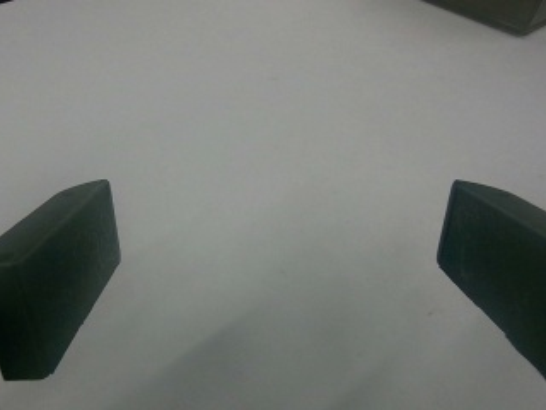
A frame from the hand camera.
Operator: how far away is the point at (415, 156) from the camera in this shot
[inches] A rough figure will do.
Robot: 7 in from the camera.
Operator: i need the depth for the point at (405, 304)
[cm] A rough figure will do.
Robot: Maybe 13 cm.
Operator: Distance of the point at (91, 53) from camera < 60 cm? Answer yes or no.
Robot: yes
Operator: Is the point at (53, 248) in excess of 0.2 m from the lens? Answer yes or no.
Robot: no
